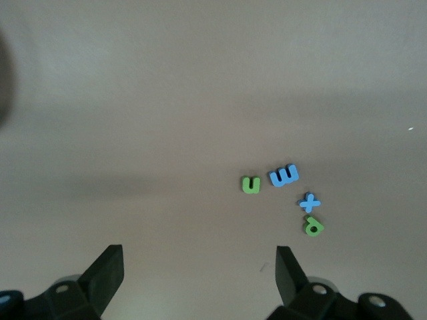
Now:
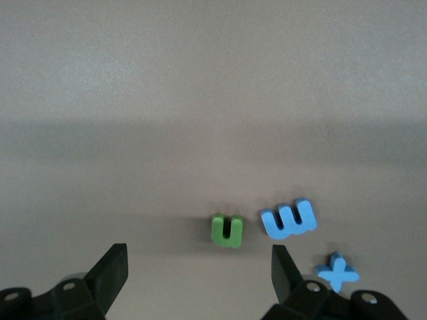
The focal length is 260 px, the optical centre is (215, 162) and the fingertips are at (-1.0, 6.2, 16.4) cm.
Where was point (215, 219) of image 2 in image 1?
[245, 179]
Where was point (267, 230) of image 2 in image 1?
[273, 182]
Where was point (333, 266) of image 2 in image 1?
[307, 198]
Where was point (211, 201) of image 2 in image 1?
[241, 168]
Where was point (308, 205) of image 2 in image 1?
[294, 167]
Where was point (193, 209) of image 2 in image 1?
[231, 174]
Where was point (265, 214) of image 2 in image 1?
[272, 173]
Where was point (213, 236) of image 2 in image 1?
[243, 188]
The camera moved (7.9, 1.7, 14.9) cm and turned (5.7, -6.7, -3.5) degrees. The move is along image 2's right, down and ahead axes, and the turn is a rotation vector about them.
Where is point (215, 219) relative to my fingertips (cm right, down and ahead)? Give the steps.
In image 1: (245, 179)
Lens distortion: small
Corrected for the turn = (245, 179) rotated by (-5.7, 6.7, 3.5) degrees = (275, 209)
Shift in x = 275 − 215 = 60 px
Pixels from centre = 275 − 215 = 60 px
Depth = (focal length × move right − pixels from centre × move ahead) / shift = (260 × 7.9 − 60 × 14.9) / 60 = (2054 − 894) / 60 = 1160 / 60 = 19.3 cm
Right of the camera = (x − centre x) × depth / focal length = (215 − 215) × 19.3 / 260 = 0.0 cm
Down from the camera = (y − centre y) × depth / focal length = (219 − 162) × 19.3 / 260 = 4.2 cm
From the fingertips = (right, down, depth) − fingertips = (0.0, 4.2, 19.3) − (-1.0, 6.2, 16.4) = (1.0, -2.0, 2.9) cm
Is that point where the fingertips would close? no
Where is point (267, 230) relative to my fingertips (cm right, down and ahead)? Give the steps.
In image 1: (273, 182)
Lens distortion: small
Corrected for the turn = (273, 182) rotated by (-5.7, 6.7, 3.5) degrees = (305, 214)
Shift in x = 305 − 267 = 38 px
Pixels from centre = 305 − 215 = 90 px
Depth = (focal length × move right − pixels from centre × move ahead) / shift = (260 × 7.9 − 90 × 14.9) / 38 = (2054 − 1341) / 38 = 713 / 38 = 18.8 cm
Right of the camera = (x − centre x) × depth / focal length = (267 − 215) × 18.8 / 260 = 3.8 cm
Down from the camera = (y − centre y) × depth / focal length = (230 − 162) × 18.8 / 260 = 4.9 cm
From the fingertips = (right, down, depth) − fingertips = (3.8, 4.9, 18.8) − (-1.0, 6.2, 16.4) = (4.8, -1.3, 2.4) cm
Is that point where the fingertips would close? no
